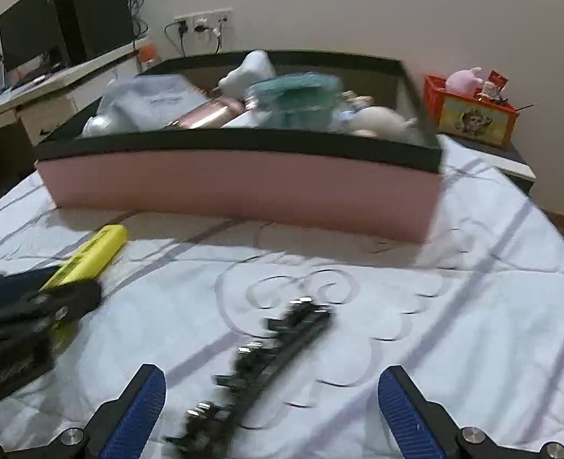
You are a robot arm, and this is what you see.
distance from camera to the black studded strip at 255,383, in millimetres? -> 110 mm.
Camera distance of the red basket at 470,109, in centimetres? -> 92.5 cm.
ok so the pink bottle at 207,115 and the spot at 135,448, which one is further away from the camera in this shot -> The pink bottle at 207,115.
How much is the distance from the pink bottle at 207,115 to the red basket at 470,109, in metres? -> 1.044 m.
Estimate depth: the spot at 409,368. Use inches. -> 4.7 in.
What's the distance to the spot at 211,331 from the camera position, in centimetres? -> 13.8 cm.
